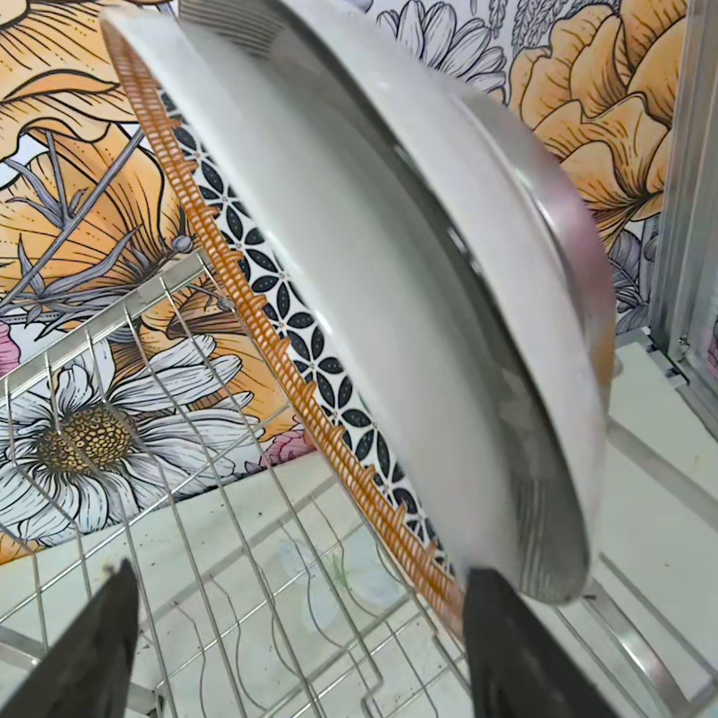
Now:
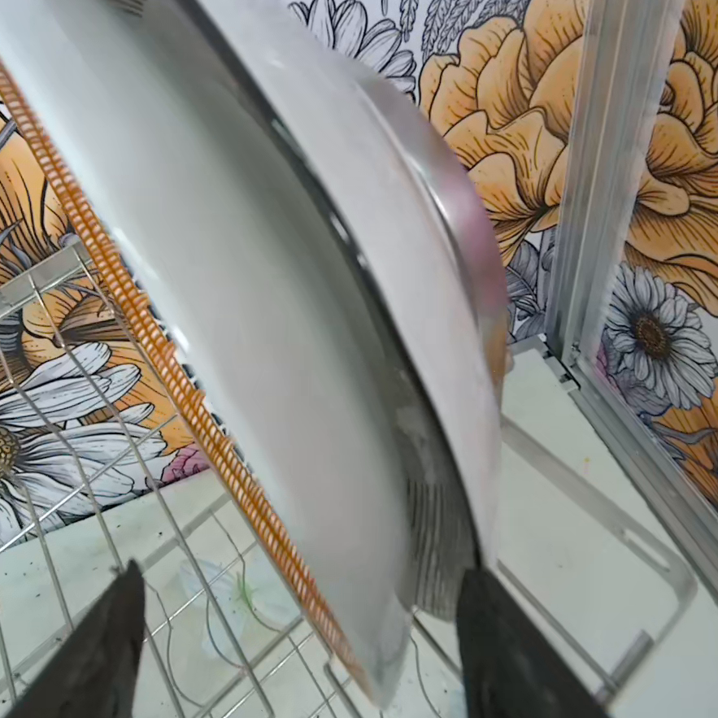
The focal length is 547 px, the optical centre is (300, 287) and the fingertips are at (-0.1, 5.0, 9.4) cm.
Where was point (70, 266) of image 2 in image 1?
[193, 270]
